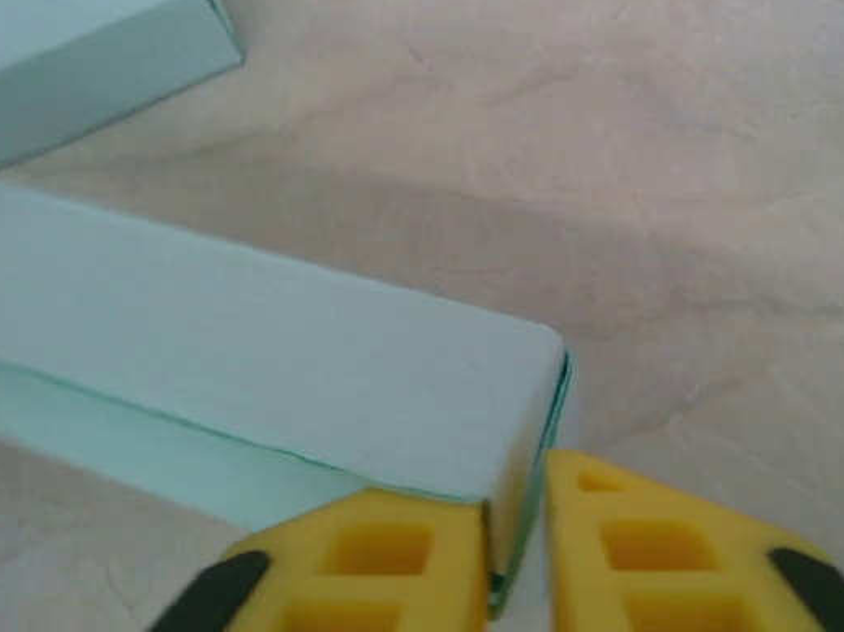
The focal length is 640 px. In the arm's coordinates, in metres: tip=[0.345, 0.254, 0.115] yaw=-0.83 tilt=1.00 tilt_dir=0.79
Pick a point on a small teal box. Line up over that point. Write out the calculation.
Small teal box: pixel (109, 17)
Going straight down, the gripper lands at: (515, 484)
Error right in the image ≈ -0.163 m
Error up in the image ≈ 0.190 m
Image right, in the arm's axes = (cos(yaw), sin(yaw)) = (cos(-0.83), sin(-0.83)) = (0.675, -0.738)
Image up, in the arm's axes = (-sin(yaw), cos(yaw)) = (0.738, 0.675)
Move = error right × image right + error up × image up = -0.163 × (0.675, -0.738) + 0.190 × (0.738, 0.675) = (0.030, 0.249) m
New position = tip + move = (0.345, 0.254) + (0.030, 0.249) = (0.375, 0.503) m
Distance to move = √(0.030² + 0.249²) = 0.251 m
Lined up already (within 0.02 m)? 0.251 ≥ 0.02, so no
